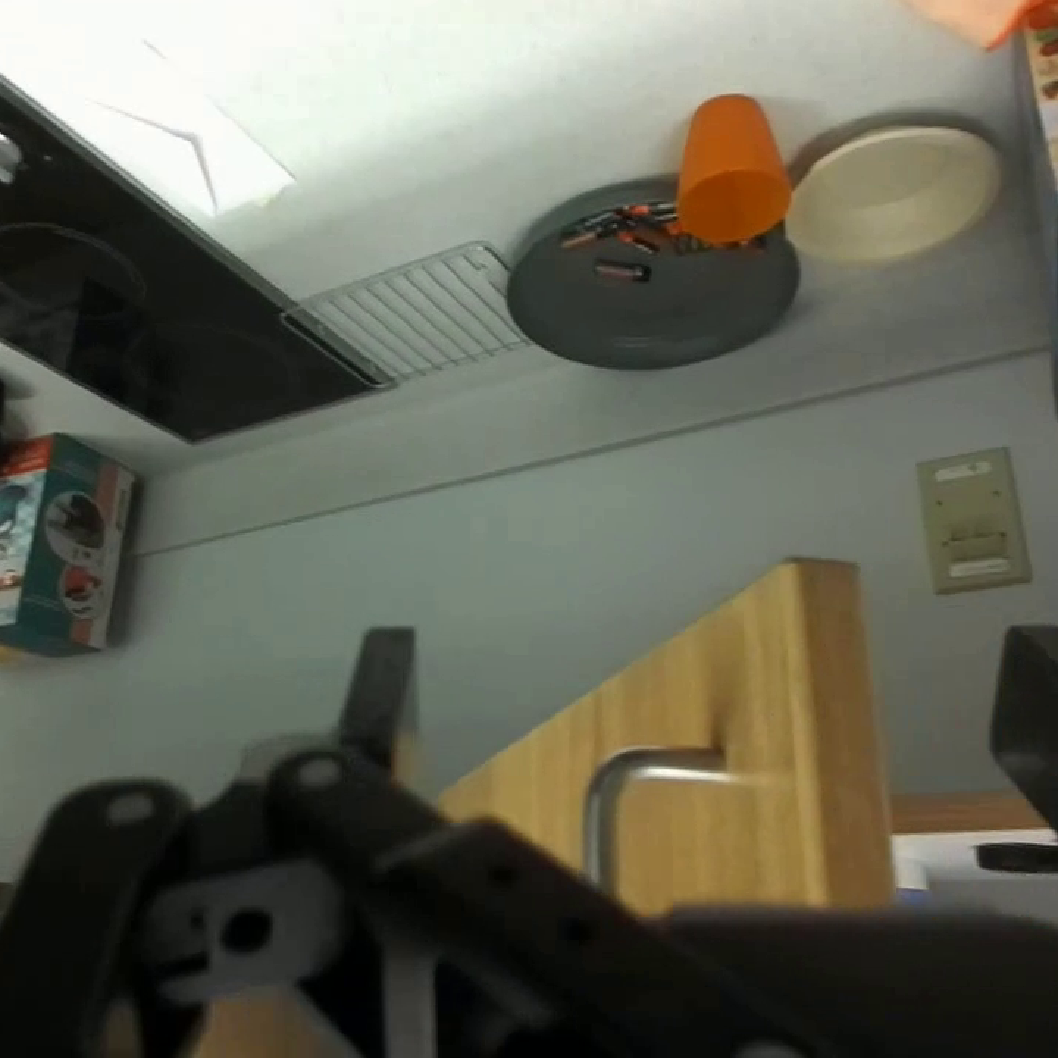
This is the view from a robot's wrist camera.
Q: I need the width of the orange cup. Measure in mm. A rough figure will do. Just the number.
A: 74
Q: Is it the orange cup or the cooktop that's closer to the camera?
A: orange cup
